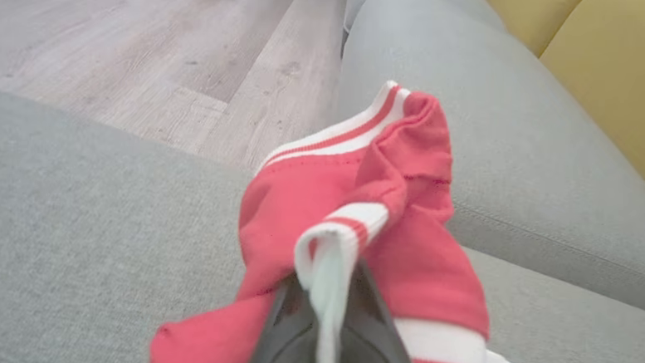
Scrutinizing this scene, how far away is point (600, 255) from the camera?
0.490 metres

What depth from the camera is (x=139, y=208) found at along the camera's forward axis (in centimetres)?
23.9

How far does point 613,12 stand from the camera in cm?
113.5

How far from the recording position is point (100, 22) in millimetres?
1205

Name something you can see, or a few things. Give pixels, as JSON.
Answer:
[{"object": "white-trimmed cloth", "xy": [367, 195]}]

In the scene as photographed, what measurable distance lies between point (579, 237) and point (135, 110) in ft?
2.954

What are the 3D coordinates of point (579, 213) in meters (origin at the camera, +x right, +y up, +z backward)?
(0.332, -0.041, -0.513)

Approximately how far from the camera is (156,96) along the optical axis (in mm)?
1020

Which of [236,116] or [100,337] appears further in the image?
[236,116]

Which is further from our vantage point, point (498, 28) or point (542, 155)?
point (498, 28)

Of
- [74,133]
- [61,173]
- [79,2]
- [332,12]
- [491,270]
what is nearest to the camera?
[61,173]

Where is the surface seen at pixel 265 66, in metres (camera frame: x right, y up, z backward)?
(-0.184, 0.370, -1.366)

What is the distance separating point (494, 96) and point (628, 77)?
0.513 metres

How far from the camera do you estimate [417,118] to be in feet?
0.377

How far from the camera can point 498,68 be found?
0.869 m

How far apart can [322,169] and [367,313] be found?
53mm

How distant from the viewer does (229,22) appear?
1543mm

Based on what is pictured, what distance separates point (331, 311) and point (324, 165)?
0.177 ft
